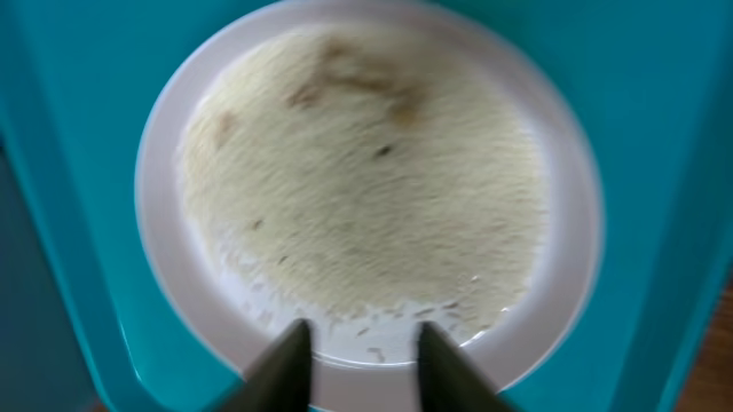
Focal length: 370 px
Estimate the sideways and vertical offset of the round white plate at (357, 387) from the gripper's line of sight. Answer: Approximately 3 millimeters left and 102 millimeters down.
left or right for the teal serving tray at (635, 56) Answer: I'd say right.
In gripper-forward terms, how far away is the teal serving tray at (635, 56) from the tips? Answer: Still 69 millimeters.
Operator here: in the gripper camera, should I jog up or down to aim at the teal serving tray at (635, 56)? Answer: In the picture, up.
